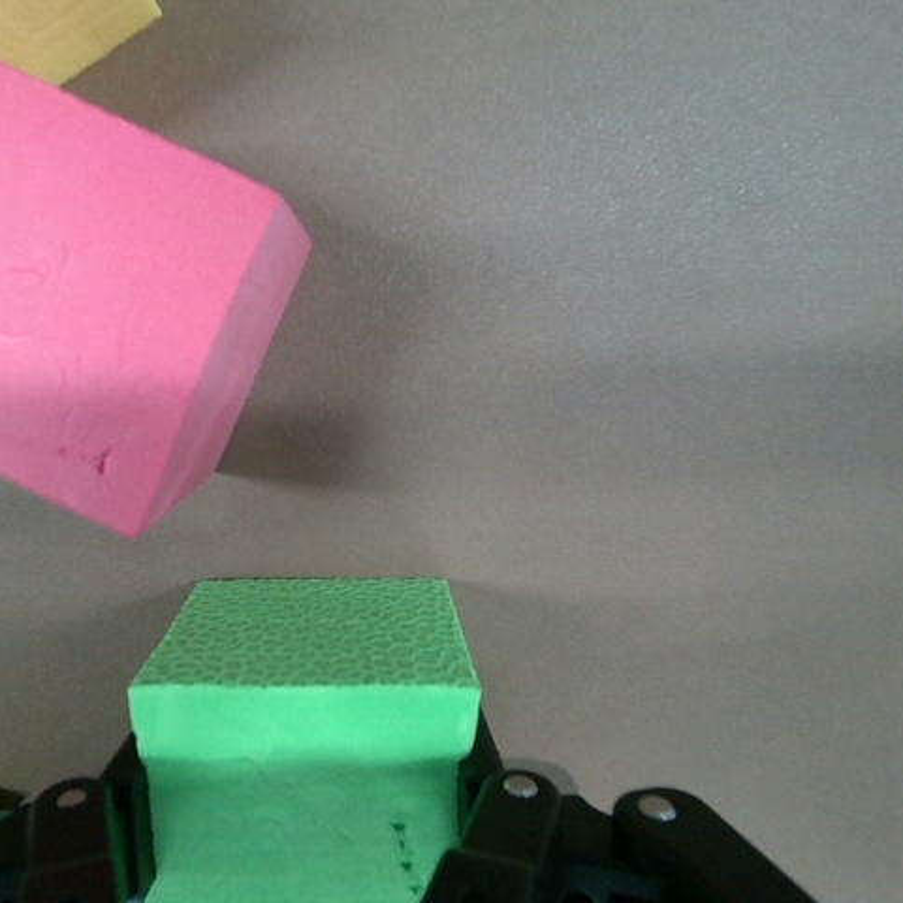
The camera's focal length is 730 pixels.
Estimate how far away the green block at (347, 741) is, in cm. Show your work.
Actual size: about 5.5 cm
Endpoints: (138, 741), (471, 741)
Size in pixels = 471 - 138 = 333 px
Depth = focal length * actual size / size in pixels = 730 * 5.5 / 333 = 12.1 cm
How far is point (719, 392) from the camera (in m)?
0.169
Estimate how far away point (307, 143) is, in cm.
16.1
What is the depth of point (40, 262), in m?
0.108
